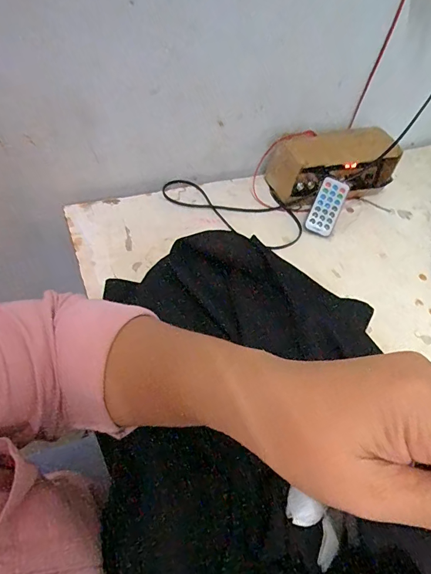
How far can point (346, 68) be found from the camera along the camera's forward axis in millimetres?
537

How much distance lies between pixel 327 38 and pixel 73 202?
1.275ft

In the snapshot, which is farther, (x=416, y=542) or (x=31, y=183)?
(x=31, y=183)

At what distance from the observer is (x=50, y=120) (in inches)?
17.30

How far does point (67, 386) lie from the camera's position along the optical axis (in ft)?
0.864

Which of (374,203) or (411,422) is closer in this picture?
(411,422)

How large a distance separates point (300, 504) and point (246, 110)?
47.0cm

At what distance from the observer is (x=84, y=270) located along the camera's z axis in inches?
18.56

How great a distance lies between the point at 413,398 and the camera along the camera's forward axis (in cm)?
14.0

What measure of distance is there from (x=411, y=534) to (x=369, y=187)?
481 mm

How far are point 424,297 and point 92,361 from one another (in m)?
0.434

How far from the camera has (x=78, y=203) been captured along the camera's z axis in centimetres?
52.8

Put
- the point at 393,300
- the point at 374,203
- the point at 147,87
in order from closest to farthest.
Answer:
the point at 147,87 → the point at 393,300 → the point at 374,203

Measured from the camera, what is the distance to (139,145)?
1.697 ft

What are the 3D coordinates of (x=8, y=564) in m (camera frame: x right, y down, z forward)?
(-0.107, 0.144, 0.202)

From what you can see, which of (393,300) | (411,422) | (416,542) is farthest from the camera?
(393,300)

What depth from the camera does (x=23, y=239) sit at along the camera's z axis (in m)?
0.541

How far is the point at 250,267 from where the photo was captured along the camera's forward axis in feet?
1.490

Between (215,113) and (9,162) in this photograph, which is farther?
(215,113)

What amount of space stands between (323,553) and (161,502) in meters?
0.130

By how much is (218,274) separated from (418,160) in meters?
0.481

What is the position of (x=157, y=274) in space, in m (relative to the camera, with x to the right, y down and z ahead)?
(-0.066, -0.014, 0.444)

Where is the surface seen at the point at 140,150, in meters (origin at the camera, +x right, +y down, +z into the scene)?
(-0.101, -0.183, 0.524)
